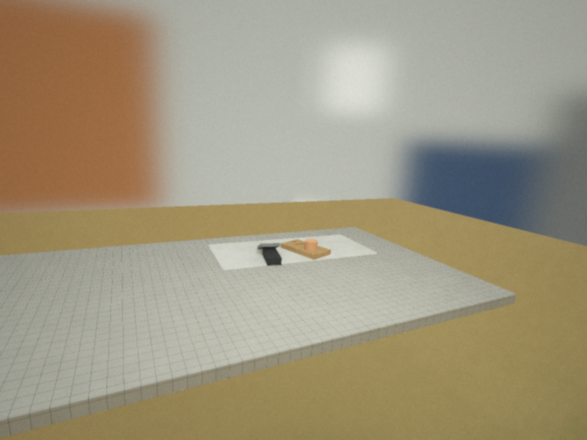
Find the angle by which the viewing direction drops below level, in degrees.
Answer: 13 degrees
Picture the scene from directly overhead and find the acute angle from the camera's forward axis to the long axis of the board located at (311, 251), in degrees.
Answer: 46 degrees
